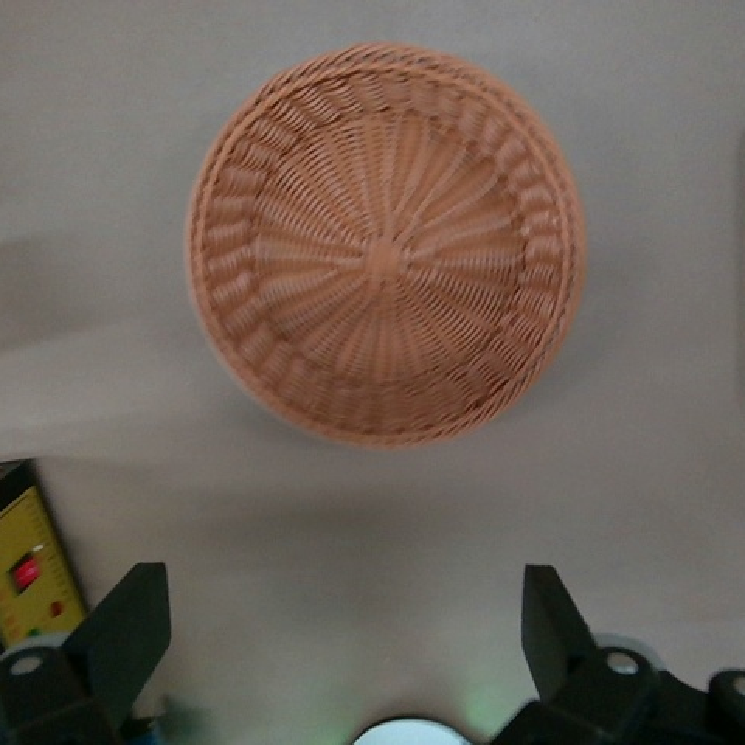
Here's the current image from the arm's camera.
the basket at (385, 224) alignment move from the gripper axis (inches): 0.3 to the right, 4.8 up
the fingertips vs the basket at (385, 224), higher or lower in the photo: lower
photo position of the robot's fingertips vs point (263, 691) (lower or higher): higher
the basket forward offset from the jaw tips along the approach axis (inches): 13.3
